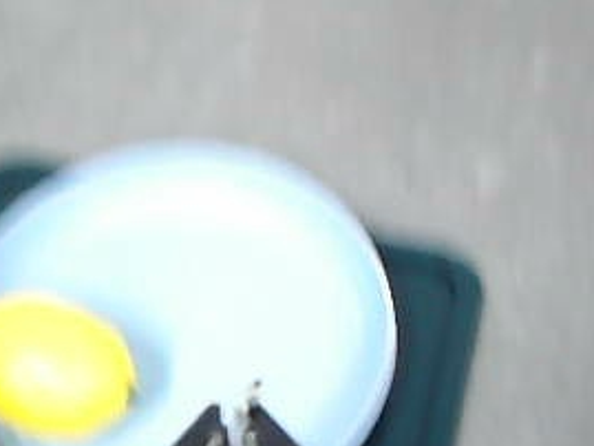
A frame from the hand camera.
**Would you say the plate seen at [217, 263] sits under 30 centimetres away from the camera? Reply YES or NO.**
NO

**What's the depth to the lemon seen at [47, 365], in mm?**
388 millimetres

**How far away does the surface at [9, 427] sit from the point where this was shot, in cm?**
41.7 centimetres

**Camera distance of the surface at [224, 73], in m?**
0.574 metres

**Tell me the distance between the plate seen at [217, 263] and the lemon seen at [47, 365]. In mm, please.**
112 millimetres

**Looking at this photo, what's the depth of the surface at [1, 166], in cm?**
52.2 centimetres

